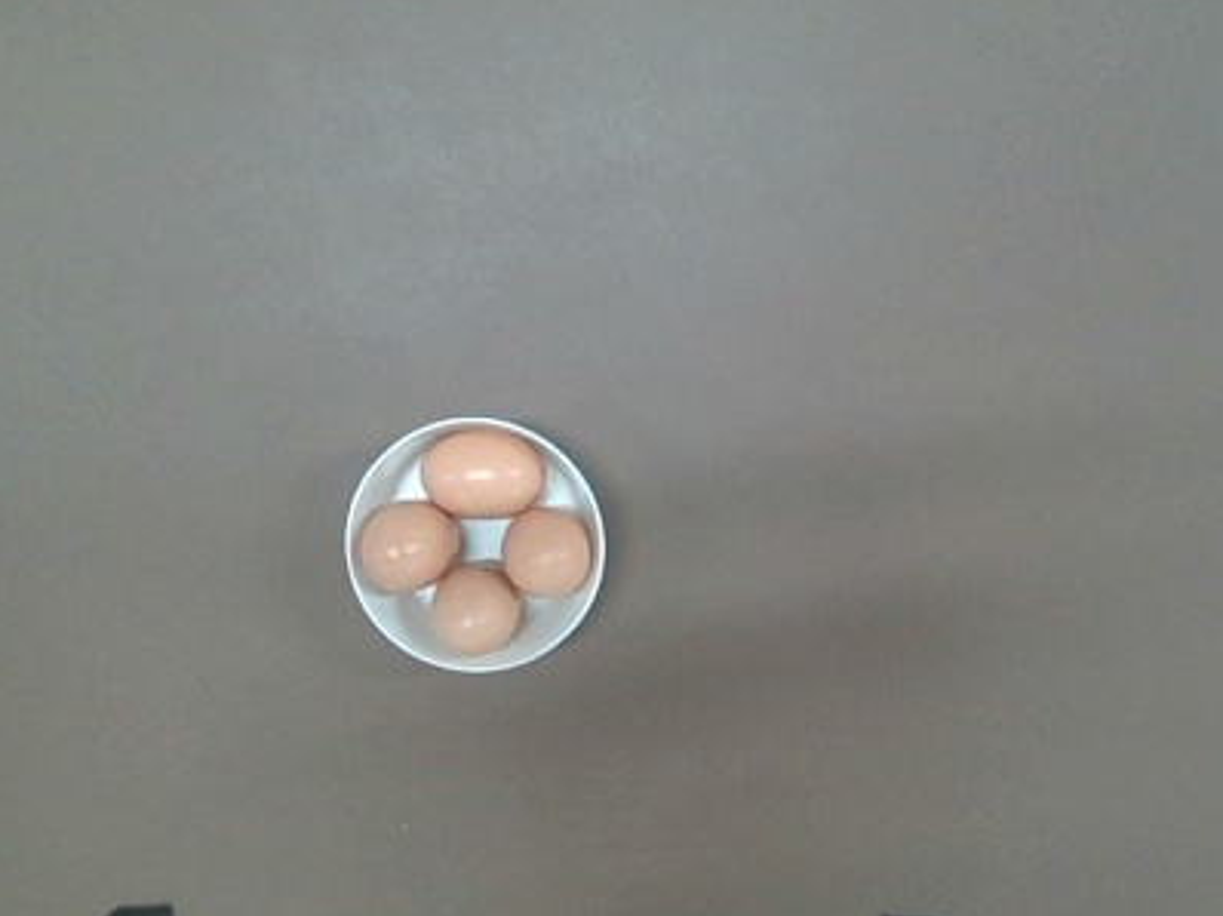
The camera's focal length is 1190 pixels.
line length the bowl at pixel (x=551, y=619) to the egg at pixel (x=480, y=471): 7.7 centimeters
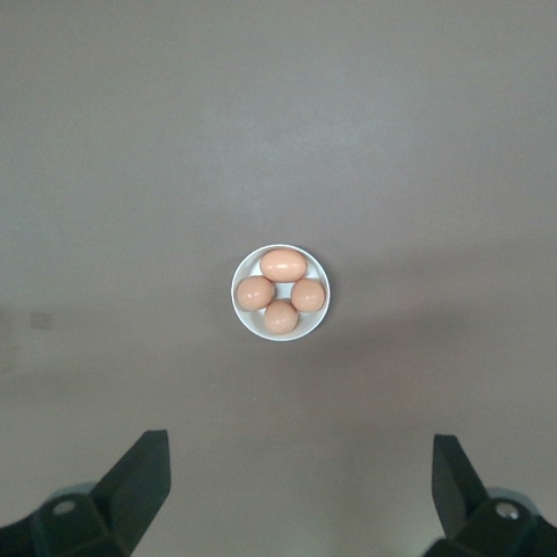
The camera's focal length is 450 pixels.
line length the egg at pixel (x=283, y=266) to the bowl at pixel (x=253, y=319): 7.8 centimeters
